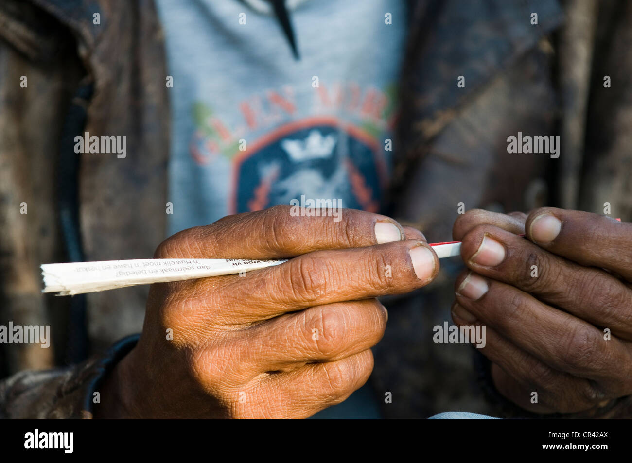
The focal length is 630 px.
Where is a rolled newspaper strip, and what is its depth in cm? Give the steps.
Position in the image: (157, 269)
Endpoints: (43, 279), (457, 248)
Size in the image = √((457 − 43)² + (279 − 248)²) = 415 px
Physical size ≈ 14.5 cm
Depth = focal length × physical size / size in the image = 630 × 14.5 / 415 = 22.0 cm
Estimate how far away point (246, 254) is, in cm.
23.8
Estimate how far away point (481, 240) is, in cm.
26.1
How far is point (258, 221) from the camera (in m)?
0.24
